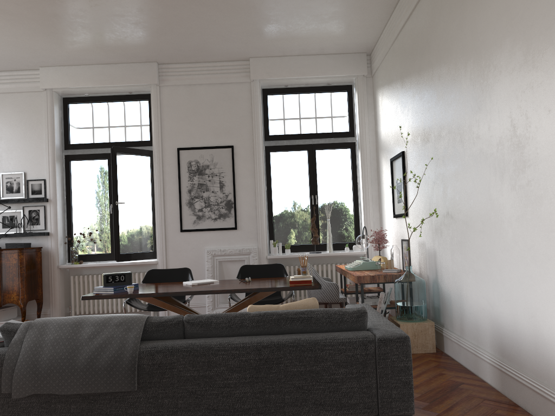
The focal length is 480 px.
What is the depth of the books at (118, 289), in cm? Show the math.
Endpoints: (93, 291), (138, 288)
Physical span ~ 44.8 cm
Span in pixels = sqrt((138 - 93)**2 + (291 - 288)**2) = 45 px
Distance from the camera = focal length * physical span / span in pixels = 480 * 44.8 / 45 = 477.9 cm
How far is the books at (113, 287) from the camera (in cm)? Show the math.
Endpoints: (94, 289), (138, 285)
Physical span ~ 43.7 cm
Span in pixels = sqrt((138 - 94)**2 + (289 - 285)**2) = 44 px
Distance from the camera = focal length * physical span / span in pixels = 480 * 43.7 / 44 = 476.7 cm
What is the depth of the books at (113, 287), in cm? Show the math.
Endpoints: (94, 288), (138, 285)
Physical span ~ 43.4 cm
Span in pixels = sqrt((138 - 94)**2 + (288 - 285)**2) = 44 px
Distance from the camera = focal length * physical span / span in pixels = 480 * 43.4 / 44 = 473.5 cm
